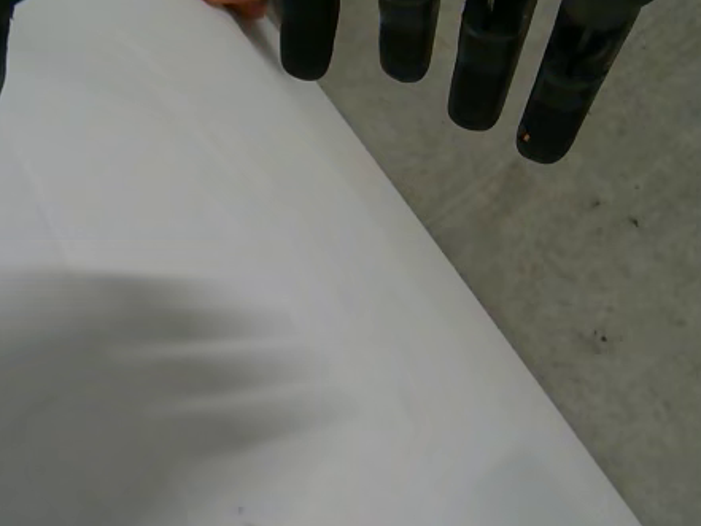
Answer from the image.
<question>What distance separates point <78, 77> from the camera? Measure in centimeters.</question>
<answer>The depth is 30.8 cm.</answer>
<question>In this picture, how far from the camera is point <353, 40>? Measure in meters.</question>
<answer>Approximately 0.798 m.</answer>
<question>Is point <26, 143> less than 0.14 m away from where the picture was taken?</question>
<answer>No.</answer>
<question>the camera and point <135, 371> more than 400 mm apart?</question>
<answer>No.</answer>
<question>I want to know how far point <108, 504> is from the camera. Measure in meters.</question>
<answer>It's roughly 0.160 m from the lens.</answer>
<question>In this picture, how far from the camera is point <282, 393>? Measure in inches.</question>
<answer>10.4 in, roughly.</answer>
